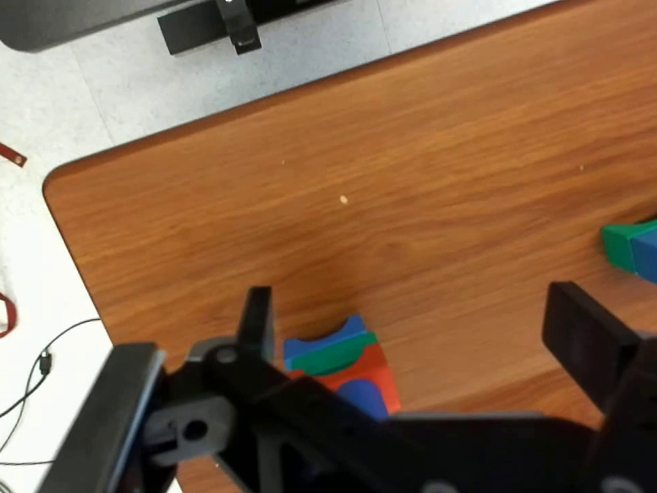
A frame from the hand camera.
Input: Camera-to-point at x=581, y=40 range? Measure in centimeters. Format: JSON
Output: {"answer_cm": 32.3}
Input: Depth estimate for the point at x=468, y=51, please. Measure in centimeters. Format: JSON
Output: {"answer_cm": 32.1}
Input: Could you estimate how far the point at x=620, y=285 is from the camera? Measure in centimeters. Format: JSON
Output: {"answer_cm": 37.0}
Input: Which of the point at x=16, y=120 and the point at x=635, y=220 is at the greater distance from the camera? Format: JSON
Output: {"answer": "point at x=16, y=120"}
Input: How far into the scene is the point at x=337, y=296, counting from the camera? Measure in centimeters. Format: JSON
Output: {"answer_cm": 35.8}
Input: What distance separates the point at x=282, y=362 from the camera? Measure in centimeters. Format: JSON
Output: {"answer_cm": 36.5}
